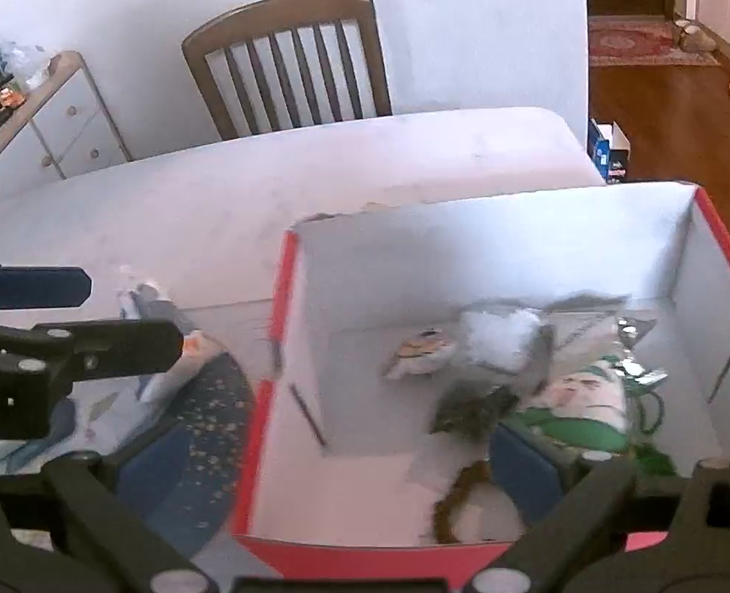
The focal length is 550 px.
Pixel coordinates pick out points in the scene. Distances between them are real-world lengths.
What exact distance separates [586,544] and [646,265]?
1.116ft

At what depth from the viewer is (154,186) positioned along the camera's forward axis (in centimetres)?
64.4

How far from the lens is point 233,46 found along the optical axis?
45.22 inches

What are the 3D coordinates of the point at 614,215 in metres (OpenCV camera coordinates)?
(0.163, -0.053, 0.327)

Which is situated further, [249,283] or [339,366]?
[249,283]

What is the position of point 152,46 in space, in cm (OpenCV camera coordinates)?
(-52.5, -62.7, 118.7)

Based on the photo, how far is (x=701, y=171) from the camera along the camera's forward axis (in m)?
1.577

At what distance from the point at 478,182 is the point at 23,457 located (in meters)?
0.491

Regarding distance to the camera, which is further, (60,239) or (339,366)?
(60,239)

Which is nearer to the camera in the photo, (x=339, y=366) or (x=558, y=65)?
(x=339, y=366)

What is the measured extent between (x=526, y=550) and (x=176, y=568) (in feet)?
0.148

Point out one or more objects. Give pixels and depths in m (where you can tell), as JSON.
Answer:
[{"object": "dark round speckled mat", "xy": [207, 423], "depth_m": 0.385}, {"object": "brown braided cord", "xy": [460, 503]}]

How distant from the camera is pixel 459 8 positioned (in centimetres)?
113.5

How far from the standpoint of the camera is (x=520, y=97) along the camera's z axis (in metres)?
1.299

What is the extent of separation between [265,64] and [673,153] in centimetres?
140.5

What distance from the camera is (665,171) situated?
160.2 cm

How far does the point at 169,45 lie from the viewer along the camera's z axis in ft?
3.904

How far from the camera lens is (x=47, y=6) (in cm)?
107.5
